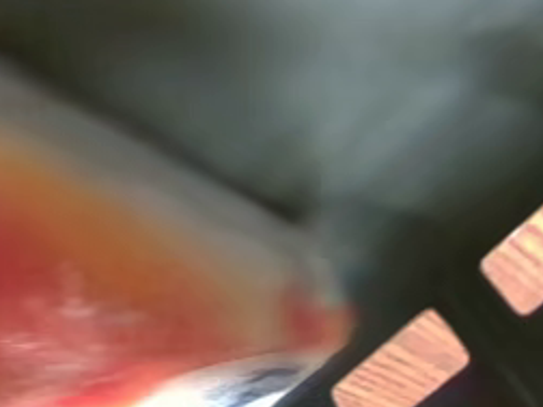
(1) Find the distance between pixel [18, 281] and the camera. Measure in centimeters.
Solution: 9.7
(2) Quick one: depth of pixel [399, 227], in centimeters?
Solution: 13.6
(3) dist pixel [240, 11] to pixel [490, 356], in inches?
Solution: 2.7
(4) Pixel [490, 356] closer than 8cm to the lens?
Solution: no
